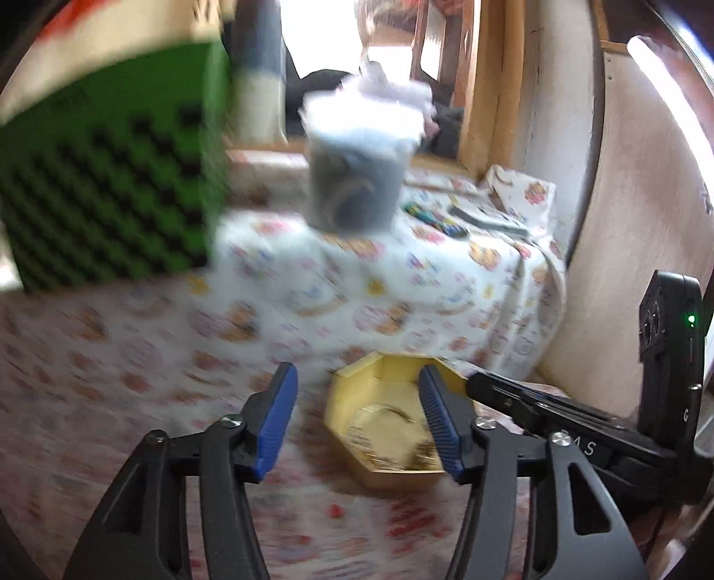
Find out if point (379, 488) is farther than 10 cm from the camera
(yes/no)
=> Yes
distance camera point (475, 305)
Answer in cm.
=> About 26.2 cm
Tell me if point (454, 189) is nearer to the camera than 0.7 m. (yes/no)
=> Yes
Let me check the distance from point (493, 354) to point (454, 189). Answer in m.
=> About 0.217 m
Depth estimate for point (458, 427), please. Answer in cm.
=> About 7.5 cm
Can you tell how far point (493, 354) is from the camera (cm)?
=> About 31.4 cm
